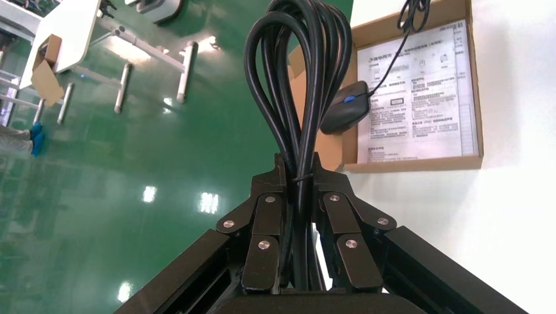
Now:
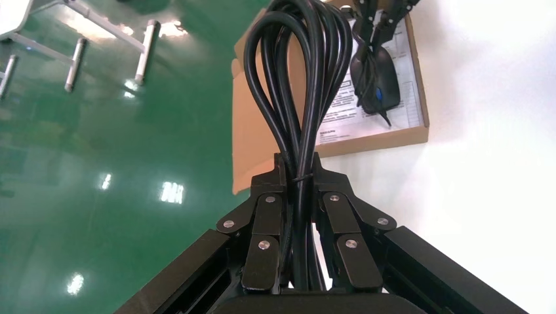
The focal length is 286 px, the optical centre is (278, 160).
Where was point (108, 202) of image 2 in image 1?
[156, 214]
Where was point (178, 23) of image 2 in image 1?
[213, 41]
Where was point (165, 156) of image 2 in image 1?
[206, 170]
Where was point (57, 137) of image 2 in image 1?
[107, 154]
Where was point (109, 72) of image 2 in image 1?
[150, 92]
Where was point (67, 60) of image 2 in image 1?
[115, 84]
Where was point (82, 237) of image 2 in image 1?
[131, 247]
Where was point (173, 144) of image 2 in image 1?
[213, 158]
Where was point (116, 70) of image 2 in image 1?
[158, 90]
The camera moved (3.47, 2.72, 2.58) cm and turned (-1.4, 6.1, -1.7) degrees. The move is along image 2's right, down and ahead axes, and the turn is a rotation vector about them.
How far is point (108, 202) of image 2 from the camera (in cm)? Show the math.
Match in image 1: (156, 214)
Lens distortion: small
With the camera's turn undone = (156, 214) rotated by (1.4, -6.1, 1.7) degrees = (117, 205)
Parallax in x = 117 - 108 = 9 px, too small to triangulate
Depth by eye: about 183.4 cm
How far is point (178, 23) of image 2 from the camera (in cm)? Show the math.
Match in image 1: (213, 41)
Lens distortion: small
With the camera's turn undone = (213, 41) rotated by (1.4, -6.1, 1.7) degrees = (183, 27)
Parallax in x = 183 - 178 = 5 px, too small to triangulate
Depth by eye: about 191.1 cm
